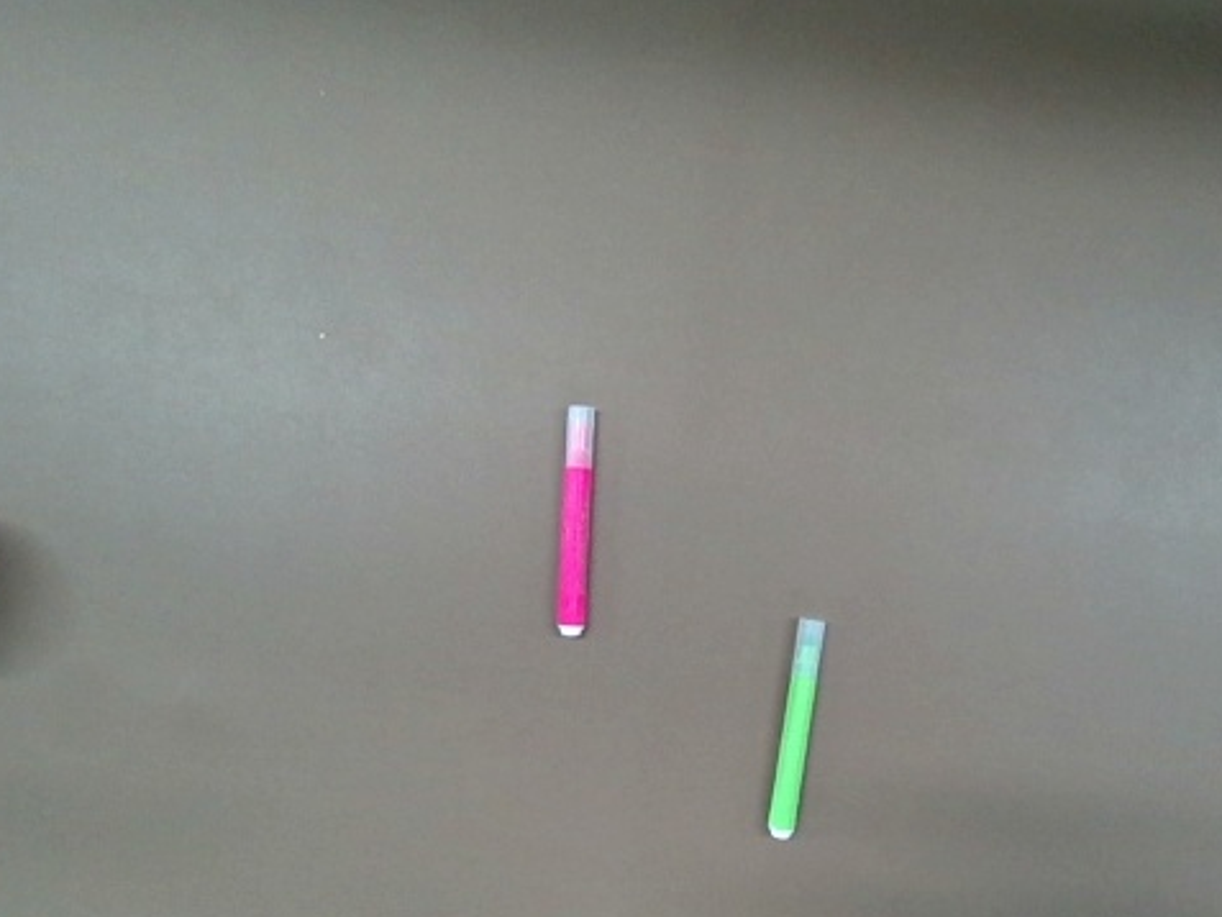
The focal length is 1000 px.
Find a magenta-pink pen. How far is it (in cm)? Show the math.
Location: (580, 418)
Opposite edges: (571, 636), (581, 406)
Apparent span = √((581 - 571)² + (636 - 406)²) = 230 px
True span ≈ 13.3 cm
Distance = focal length × true span / apparent span = 1000 × 13.3 / 230 = 57.8 cm
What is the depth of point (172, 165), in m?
0.56
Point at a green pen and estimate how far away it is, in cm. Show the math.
Location: (808, 636)
Opposite edges: (780, 839), (812, 621)
Apparent span = √((812 - 780)² + (839 - 621)²) = 220 px
True span ≈ 13.2 cm
Distance = focal length × true span / apparent span = 1000 × 13.2 / 220 = 60.0 cm
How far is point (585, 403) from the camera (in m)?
0.58
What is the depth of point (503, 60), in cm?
56.1
